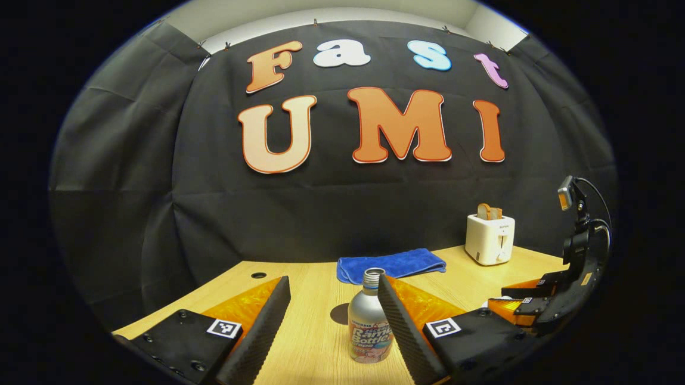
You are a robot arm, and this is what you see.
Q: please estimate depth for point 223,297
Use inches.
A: ~13.9 inches
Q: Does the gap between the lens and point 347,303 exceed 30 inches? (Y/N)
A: N
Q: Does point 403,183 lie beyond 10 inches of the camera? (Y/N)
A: Y
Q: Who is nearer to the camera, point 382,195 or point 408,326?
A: point 408,326
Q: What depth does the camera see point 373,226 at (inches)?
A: ~24.3 inches
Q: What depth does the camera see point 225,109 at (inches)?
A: ~22.2 inches
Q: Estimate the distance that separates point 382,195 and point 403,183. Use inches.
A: ~3.3 inches
